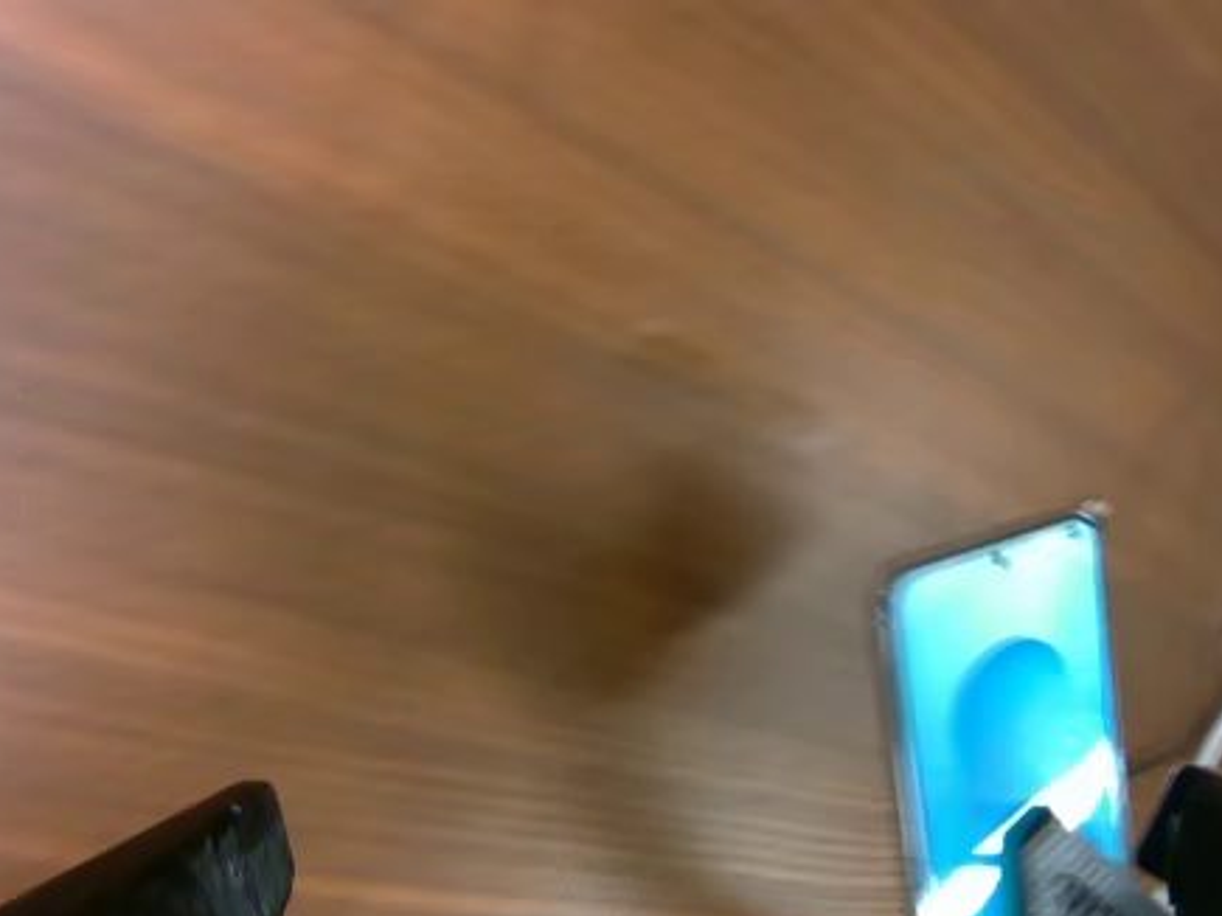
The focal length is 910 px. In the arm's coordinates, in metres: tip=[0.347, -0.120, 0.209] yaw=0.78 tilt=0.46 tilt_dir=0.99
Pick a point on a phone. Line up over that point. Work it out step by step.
Phone: pixel (995, 613)
Going straight down, the gripper lands at: (424, 382)
Error right in the picture ≈ 0.109 m
Error up in the picture ≈ -0.036 m
Picture right, in the arm's axes = (cos(yaw), sin(yaw)) = (cos(0.78), sin(0.78)) = (0.711, 0.703)
Picture up, in the arm's axes = (-sin(yaw), cos(yaw)) = (-0.703, 0.711)
Move = error right * picture right + error up * picture up = 0.109 * (0.711, 0.703) + (-0.036) * (-0.703, 0.711) = (0.103, 0.051) m
Goal = tip + move = (0.347, -0.120) + (0.103, 0.051) = (0.450, -0.069) m
Distance to move = sqrt(0.103^2 + 0.051^2) = 0.115 m
Lined up already (within 0.02 m)? 0.115 >= 0.02, so no
